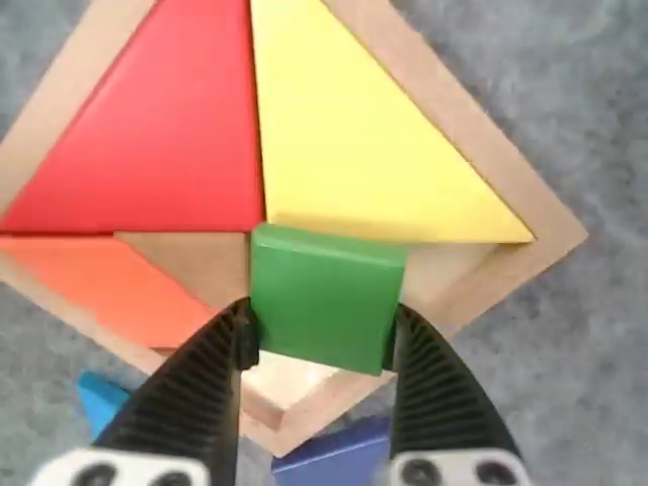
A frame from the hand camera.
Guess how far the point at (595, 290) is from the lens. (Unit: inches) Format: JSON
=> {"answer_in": 5.6}
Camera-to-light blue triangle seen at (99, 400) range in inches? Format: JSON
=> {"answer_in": 5.9}
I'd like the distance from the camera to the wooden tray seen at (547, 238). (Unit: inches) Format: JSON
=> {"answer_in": 4.8}
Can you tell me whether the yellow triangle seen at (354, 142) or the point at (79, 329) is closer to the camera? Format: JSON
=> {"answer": "yellow triangle seen at (354, 142)"}
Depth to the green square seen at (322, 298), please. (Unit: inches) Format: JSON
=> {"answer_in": 4.5}
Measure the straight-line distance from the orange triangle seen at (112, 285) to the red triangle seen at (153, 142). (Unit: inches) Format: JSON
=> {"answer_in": 1.8}
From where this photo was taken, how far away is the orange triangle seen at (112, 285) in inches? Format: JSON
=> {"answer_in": 5.1}
